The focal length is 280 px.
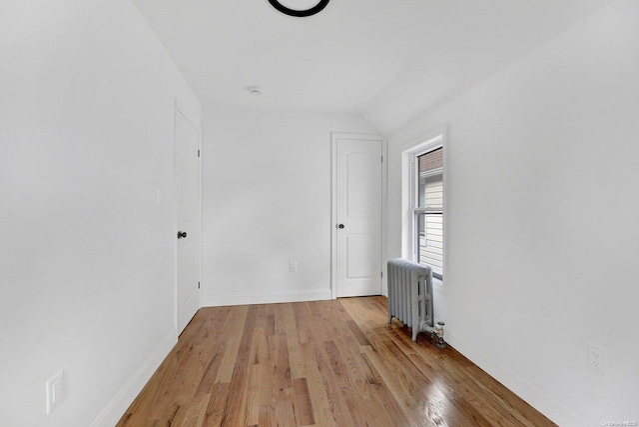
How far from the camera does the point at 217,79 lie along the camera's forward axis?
2643mm

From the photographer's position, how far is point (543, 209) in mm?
1561

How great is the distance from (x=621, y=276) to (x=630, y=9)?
3.71ft

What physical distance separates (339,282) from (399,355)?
148cm

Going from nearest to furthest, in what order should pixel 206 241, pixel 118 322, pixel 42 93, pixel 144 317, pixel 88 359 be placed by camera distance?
pixel 42 93 < pixel 88 359 < pixel 118 322 < pixel 144 317 < pixel 206 241

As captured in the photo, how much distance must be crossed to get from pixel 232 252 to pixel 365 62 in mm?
2470

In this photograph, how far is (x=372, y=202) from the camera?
12.1 ft

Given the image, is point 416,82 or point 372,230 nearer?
point 416,82

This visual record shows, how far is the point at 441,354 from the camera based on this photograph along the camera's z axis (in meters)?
2.21

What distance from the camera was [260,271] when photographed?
3.42 metres

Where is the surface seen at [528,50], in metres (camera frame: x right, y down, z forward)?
(1.22, -0.95, 1.63)

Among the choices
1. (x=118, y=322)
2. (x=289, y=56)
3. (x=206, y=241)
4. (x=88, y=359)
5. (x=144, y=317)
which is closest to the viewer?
(x=88, y=359)

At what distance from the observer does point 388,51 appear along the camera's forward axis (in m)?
2.20

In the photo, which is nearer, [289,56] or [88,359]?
[88,359]

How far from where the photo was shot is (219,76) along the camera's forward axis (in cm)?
258

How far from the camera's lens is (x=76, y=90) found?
47.1 inches

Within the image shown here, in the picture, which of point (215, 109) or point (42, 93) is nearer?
point (42, 93)

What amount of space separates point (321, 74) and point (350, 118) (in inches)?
44.0

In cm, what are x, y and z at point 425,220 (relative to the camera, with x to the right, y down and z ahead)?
(116, 8, 304)

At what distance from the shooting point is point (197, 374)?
194 cm

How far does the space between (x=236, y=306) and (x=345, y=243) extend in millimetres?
1537

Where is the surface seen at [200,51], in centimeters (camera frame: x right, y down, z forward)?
(-93, -126, 219)

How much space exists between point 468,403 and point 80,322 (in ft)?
6.78
